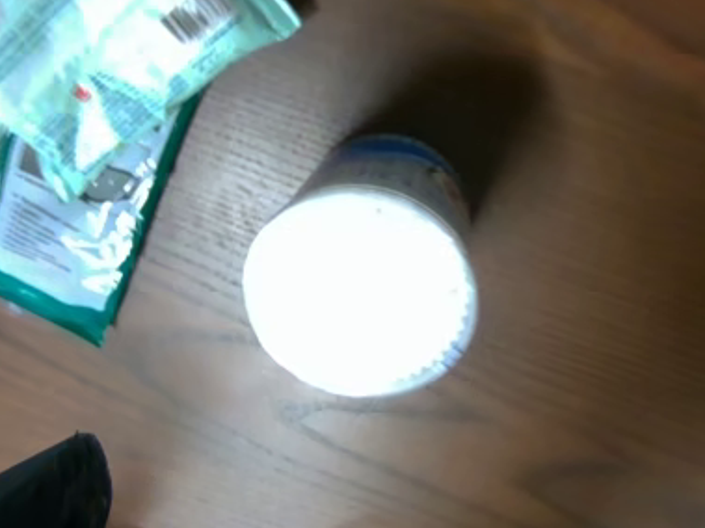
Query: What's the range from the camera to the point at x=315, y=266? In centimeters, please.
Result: Approximately 20.3 centimeters.
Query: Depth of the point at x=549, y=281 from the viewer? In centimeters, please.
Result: Approximately 27.8 centimeters.
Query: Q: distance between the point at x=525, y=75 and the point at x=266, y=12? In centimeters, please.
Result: Approximately 10.4 centimeters.
